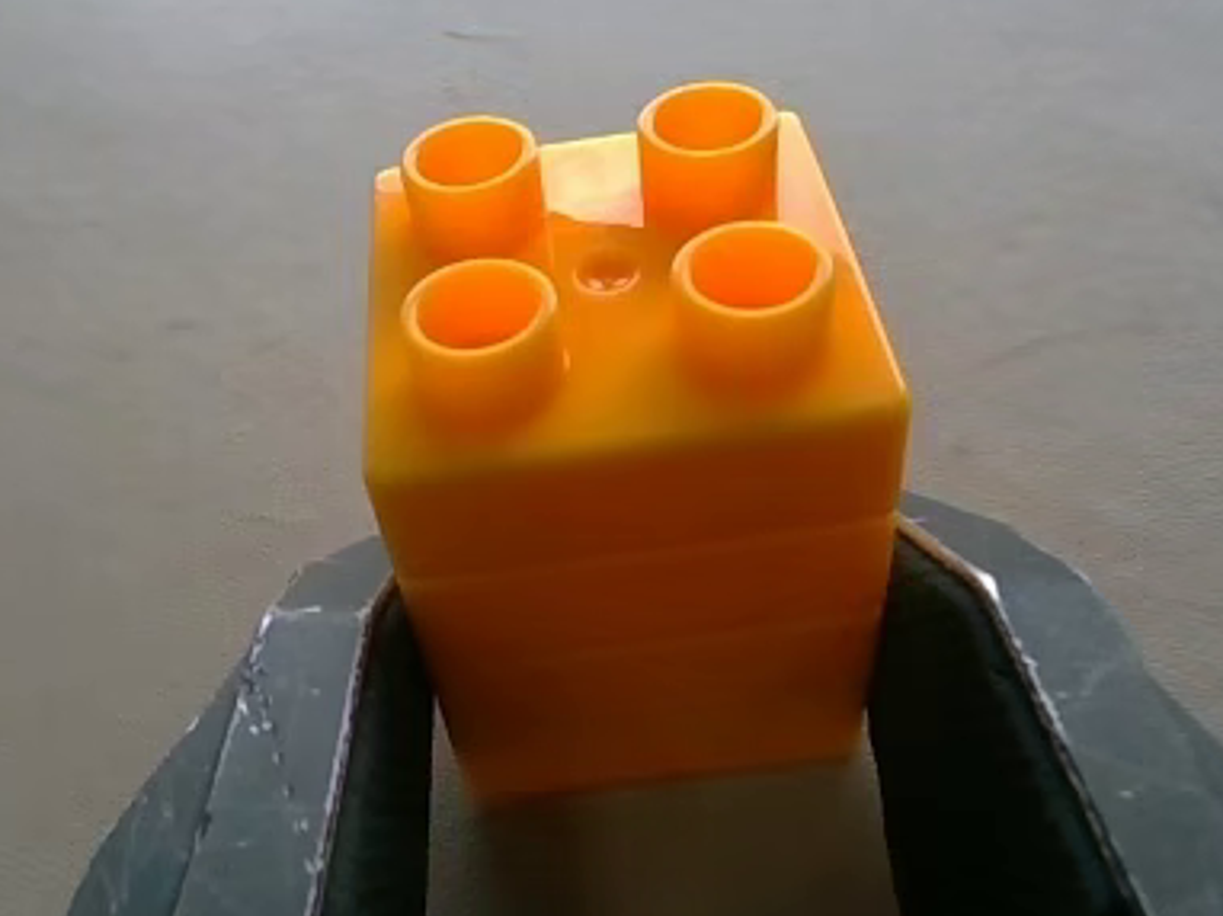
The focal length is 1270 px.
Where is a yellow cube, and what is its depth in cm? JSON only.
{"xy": [632, 469], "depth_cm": 7.6}
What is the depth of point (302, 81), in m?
0.200
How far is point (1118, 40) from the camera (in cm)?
17.5
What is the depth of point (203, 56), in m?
0.212
